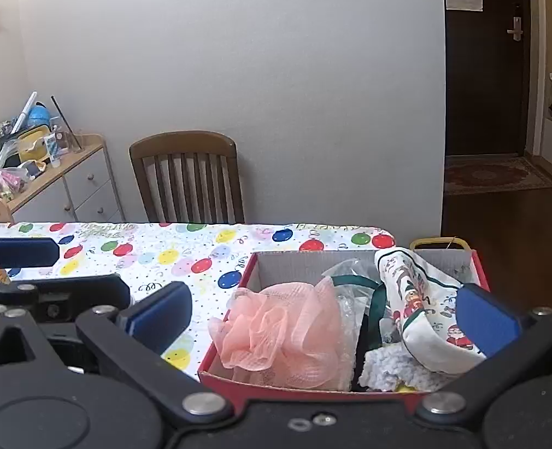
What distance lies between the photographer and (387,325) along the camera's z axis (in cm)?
41.2

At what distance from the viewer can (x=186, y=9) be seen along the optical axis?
123.2cm

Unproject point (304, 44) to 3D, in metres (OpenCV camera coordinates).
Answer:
(0.084, -0.587, 1.243)

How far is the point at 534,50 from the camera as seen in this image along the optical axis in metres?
2.351

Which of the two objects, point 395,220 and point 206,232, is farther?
point 395,220

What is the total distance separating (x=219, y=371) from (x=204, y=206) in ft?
3.877

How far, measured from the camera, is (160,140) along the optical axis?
1.424m

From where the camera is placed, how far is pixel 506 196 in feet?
7.503

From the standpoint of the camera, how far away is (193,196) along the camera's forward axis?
1519 mm

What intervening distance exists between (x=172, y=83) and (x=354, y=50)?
0.645m

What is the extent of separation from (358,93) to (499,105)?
200.2cm

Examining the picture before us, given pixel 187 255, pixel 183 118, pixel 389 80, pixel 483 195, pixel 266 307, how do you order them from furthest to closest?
1. pixel 483 195
2. pixel 183 118
3. pixel 389 80
4. pixel 187 255
5. pixel 266 307

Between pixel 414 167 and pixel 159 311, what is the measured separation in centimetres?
140.5

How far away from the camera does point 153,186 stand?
1540mm

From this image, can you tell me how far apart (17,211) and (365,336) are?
1.040 m

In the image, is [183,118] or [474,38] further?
[474,38]

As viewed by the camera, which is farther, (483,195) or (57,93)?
(483,195)

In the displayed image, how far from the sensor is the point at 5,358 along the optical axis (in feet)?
0.236

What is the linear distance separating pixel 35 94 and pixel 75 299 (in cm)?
157.5

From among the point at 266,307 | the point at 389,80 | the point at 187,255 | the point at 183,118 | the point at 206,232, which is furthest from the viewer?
the point at 183,118

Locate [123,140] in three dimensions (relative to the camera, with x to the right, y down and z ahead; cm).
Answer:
(-59.8, -31.4, 148.5)

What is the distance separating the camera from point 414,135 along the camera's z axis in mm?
1337

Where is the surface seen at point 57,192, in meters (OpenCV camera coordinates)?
(-0.725, -0.090, 1.202)
